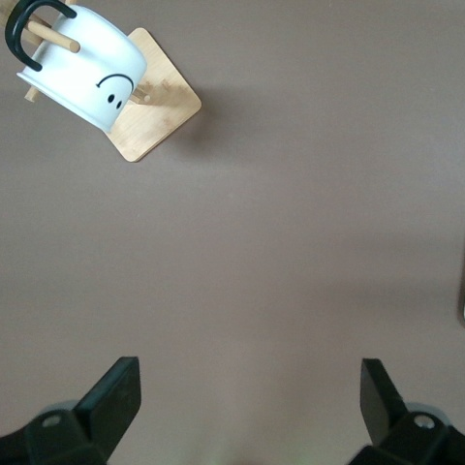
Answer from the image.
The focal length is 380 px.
For the TCP to aim directly at the cup, the required in-plane correction is 158 millimetres left and 189 millimetres up.
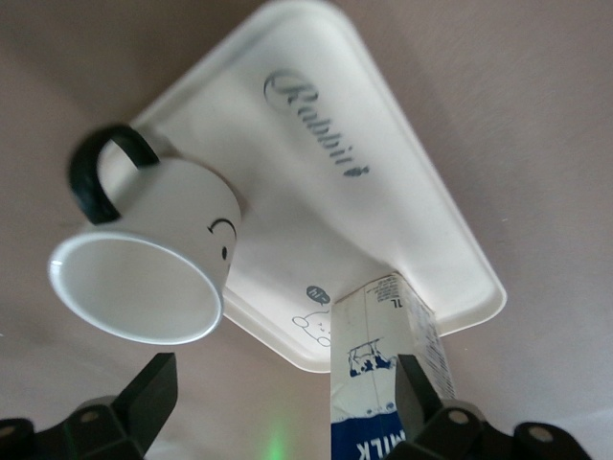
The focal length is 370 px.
For the TCP to aim directly at the cup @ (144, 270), the required in-plane correction is 105 millimetres left and 29 millimetres up.
